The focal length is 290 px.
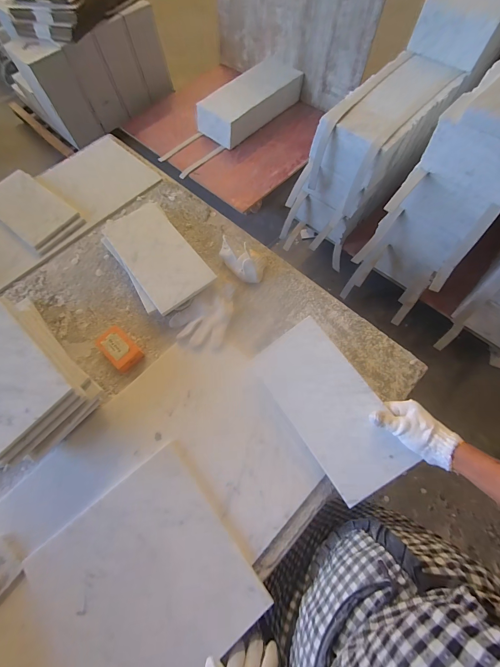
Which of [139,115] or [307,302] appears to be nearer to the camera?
[307,302]

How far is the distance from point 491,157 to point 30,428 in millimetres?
1348

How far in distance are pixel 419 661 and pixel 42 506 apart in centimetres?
60.9

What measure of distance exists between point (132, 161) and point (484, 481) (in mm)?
1108

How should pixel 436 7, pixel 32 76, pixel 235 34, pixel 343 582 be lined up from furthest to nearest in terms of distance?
pixel 235 34 > pixel 32 76 > pixel 436 7 > pixel 343 582

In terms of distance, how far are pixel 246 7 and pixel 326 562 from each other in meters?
2.754

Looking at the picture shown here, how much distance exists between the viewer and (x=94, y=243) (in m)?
0.756

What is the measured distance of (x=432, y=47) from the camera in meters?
1.239

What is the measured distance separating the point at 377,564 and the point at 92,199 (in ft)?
3.333

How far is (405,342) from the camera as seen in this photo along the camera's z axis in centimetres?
146.2

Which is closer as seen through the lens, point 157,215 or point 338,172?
point 157,215

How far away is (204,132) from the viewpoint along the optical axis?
176.1 cm

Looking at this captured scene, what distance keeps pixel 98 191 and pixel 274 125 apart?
5.150 ft

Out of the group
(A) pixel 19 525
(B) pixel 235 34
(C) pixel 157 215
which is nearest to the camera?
(A) pixel 19 525

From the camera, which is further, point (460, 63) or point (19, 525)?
point (460, 63)

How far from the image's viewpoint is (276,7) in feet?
5.587

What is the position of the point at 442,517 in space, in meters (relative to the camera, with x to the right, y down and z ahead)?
(0.789, 0.752, 1.179)

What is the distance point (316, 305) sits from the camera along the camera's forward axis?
669mm

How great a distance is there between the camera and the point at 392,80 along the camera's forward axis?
1.204 meters

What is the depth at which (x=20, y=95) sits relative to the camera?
1946 mm

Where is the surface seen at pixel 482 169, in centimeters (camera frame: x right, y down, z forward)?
(73.3, -51.8, 89.1)

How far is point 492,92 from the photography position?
32.84 inches

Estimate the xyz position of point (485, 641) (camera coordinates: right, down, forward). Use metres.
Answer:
(0.156, 0.204, 0.191)
